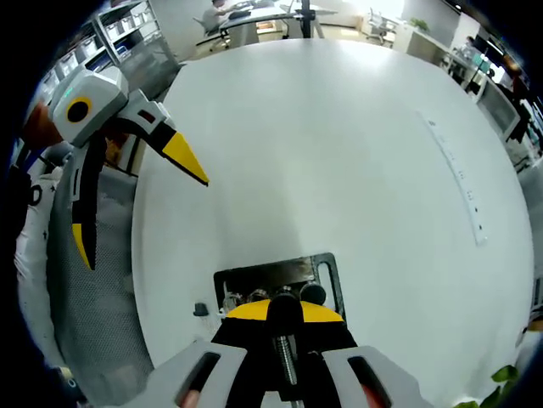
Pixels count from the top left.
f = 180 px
Estimate depth: the surface at x=187, y=322. Give it in metres.
Answer:
~0.179 metres
What's the as-the-crow-flies distance from the vials at pixel x=231, y=301 to the surface at x=393, y=102? Give it in metres.
Answer:
~0.434 metres
depth from camera for the vials at pixel x=231, y=301
Give it in metres.
Answer:
~0.139 metres
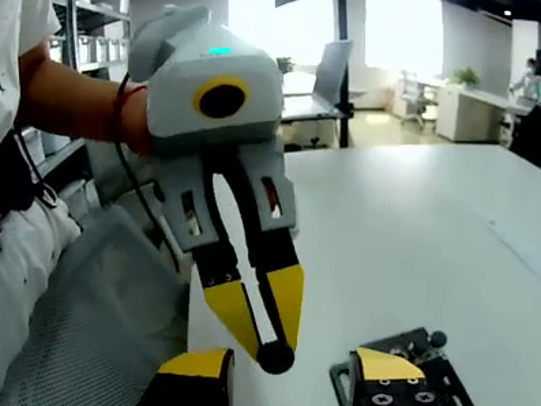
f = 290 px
Estimate depth: the small dark rubber stopper at pixel x=275, y=358. Give it in metres.
Answer:
~0.134 metres
What's the as-the-crow-flies distance from the small dark rubber stopper at pixel x=275, y=358 to the surface at x=432, y=7? Give it in metres.
Answer:
~5.602 metres
depth from camera for the surface at x=424, y=271
Give it in metres.
Answer:
~0.397 metres
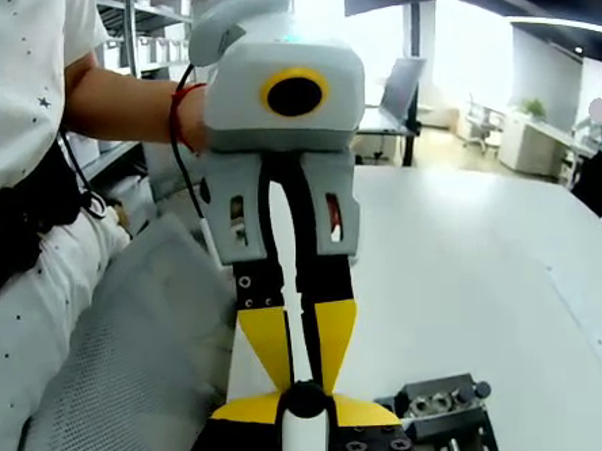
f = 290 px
Estimate depth: the small dark rubber stopper at pixel x=305, y=398. Give it in metres.
Answer:
~0.110 metres
What's the as-the-crow-flies distance from the surface at x=237, y=382 to the small dark rubber stopper at pixel x=305, y=398? Give it in metres.
Answer:
~0.220 metres
depth from camera for the surface at x=515, y=434
Give it in metres.
Answer:
~0.196 metres
